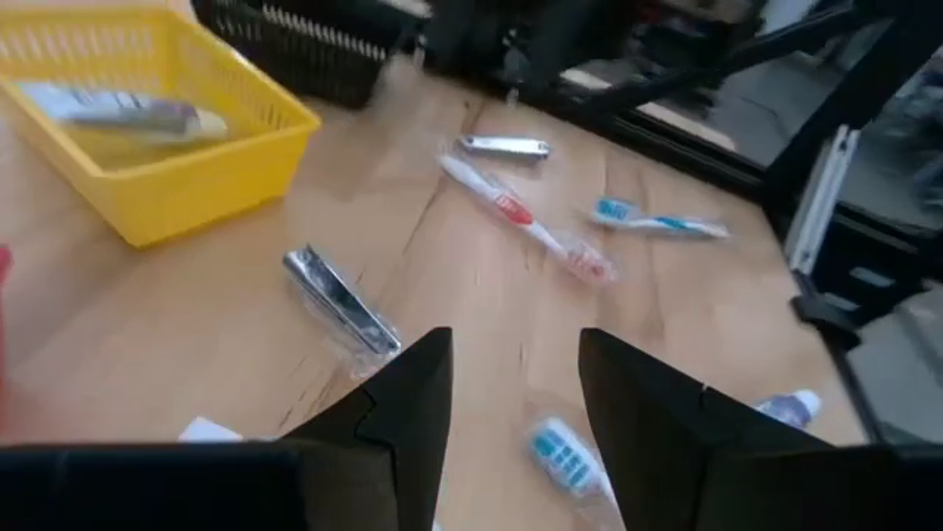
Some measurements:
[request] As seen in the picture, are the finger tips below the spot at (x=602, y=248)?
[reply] Yes.
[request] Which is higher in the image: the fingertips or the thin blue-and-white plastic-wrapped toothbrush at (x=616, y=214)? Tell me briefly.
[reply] The thin blue-and-white plastic-wrapped toothbrush at (x=616, y=214) is higher in the image.
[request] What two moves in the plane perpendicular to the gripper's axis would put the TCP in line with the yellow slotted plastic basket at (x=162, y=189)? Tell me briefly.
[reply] Correction is 151 millimeters left and 17 millimeters up.
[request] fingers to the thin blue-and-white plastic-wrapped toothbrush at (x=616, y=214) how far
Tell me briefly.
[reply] Looks like 301 millimeters.
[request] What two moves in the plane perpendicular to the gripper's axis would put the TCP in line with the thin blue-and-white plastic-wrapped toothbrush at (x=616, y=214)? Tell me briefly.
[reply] The gripper should go 102 millimeters right and 34 millimeters down.
